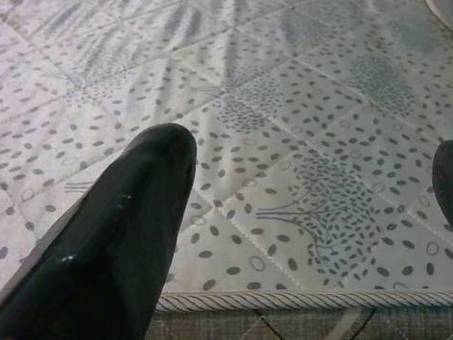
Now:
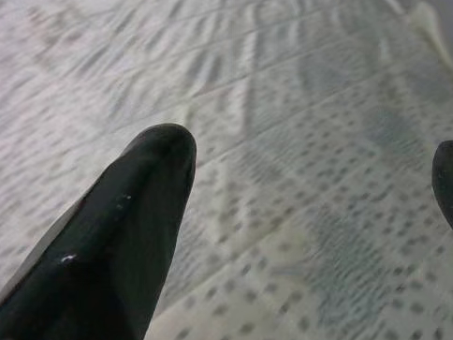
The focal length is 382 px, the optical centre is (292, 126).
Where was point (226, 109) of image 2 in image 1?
[207, 61]
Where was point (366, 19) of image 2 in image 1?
out of view
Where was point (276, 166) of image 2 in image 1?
[260, 115]
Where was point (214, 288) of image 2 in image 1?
[198, 234]
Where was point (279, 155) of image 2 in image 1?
[263, 105]
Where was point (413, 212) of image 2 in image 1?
[402, 154]
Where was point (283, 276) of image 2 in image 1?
[269, 220]
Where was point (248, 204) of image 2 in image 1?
[231, 152]
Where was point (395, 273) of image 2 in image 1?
[385, 212]
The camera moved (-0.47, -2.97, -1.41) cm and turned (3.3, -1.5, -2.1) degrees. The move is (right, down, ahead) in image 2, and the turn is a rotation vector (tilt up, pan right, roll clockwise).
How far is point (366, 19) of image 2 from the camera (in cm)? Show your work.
Match in image 1: out of view, so can't triangulate
Depth ≈ 67.0 cm
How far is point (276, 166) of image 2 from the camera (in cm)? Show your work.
Match in image 1: (260, 115)
Lens distortion: small
Without the rotation = (260, 115) rotated by (-3.3, 1.5, 2.1) degrees = (270, 136)
Disparity in y = 136 − 166 = -30 px
Pixels from centre = 136 − 126 = 10 px
Depth = (focal length × move down − pixels from centre × move ahead) / disparity = (382 × (-2.97) − 10 × (-1.41)) / (-30) = (-1134.54 − (-14.1)) / (-30) = -1120.44 / (-30) = 37.3 cm
